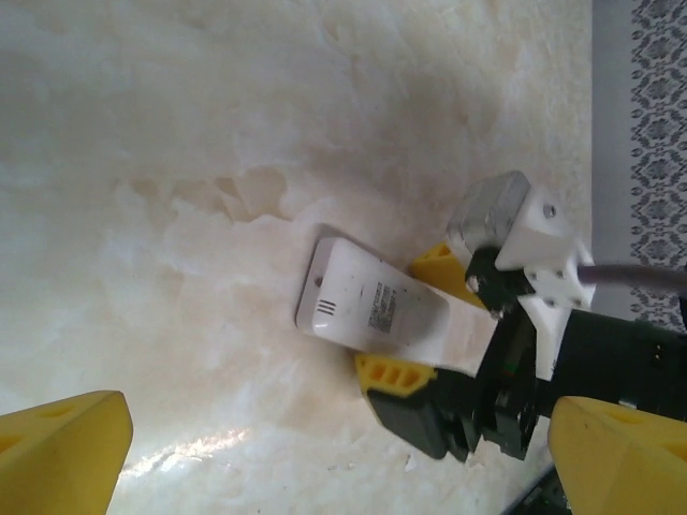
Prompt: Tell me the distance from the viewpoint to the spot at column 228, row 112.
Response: Somewhere near 19.1 cm.

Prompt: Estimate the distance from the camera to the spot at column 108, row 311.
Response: I'd estimate 15.6 cm.

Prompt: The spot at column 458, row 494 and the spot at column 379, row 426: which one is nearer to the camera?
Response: Going with the spot at column 379, row 426.

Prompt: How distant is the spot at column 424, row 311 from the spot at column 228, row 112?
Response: It's about 16.8 cm.

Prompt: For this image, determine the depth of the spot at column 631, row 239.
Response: About 64.6 cm from the camera.

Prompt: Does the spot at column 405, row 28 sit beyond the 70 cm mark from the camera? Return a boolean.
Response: False

